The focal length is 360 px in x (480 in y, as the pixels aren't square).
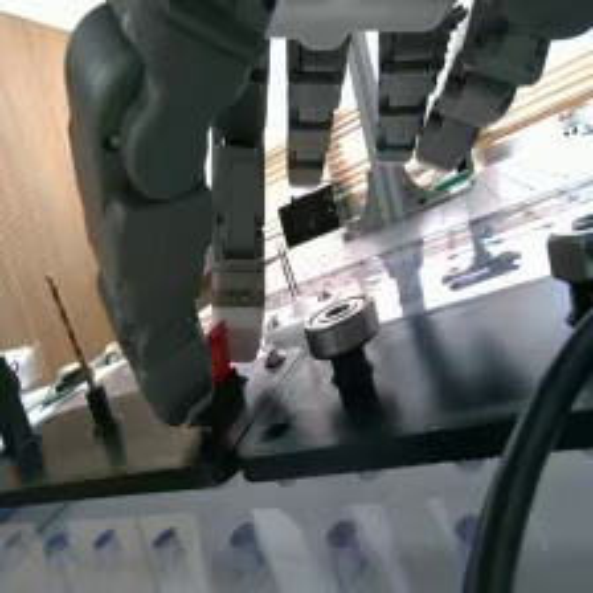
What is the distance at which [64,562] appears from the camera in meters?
0.103

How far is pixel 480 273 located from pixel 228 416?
0.420 feet

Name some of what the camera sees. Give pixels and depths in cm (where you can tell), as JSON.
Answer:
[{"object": "black cable", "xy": [520, 464]}, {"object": "black post", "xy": [356, 377], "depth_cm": 11.1}]

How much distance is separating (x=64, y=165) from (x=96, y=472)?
283.2 cm

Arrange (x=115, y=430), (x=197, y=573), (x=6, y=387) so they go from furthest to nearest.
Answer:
(x=6, y=387)
(x=115, y=430)
(x=197, y=573)

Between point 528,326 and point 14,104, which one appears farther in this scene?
point 14,104

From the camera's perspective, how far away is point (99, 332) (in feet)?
8.880

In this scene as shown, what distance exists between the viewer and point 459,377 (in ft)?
0.301

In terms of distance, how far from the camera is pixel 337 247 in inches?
19.14

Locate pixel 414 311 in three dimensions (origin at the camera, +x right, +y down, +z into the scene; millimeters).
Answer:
(53, 5, 167)

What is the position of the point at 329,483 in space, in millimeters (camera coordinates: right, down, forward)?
(7, 34, 87)

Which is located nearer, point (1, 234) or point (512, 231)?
point (512, 231)

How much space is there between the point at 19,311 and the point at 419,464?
2.695 metres

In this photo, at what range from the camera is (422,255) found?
25.6cm

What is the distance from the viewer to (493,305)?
0.120 meters

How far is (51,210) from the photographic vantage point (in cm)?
243.1

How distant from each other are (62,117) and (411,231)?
2.734m

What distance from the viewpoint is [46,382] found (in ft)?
7.275
